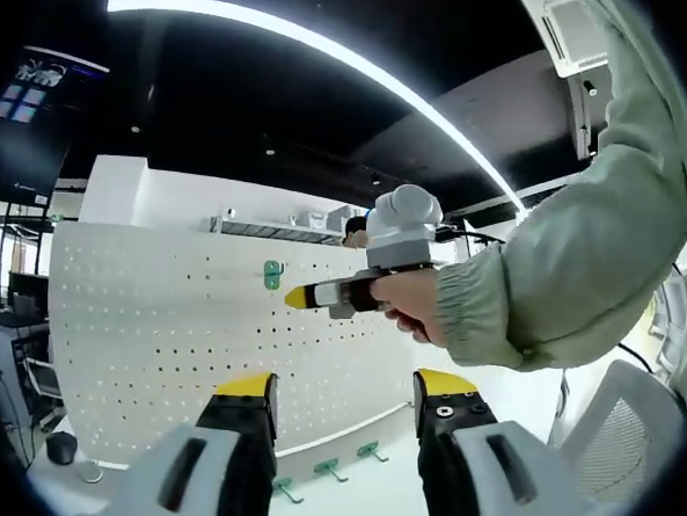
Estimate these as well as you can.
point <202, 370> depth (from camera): 273mm
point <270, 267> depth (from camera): 366mm
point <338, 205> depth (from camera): 3827mm
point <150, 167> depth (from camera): 2173mm
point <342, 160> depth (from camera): 3064mm
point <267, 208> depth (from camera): 3037mm
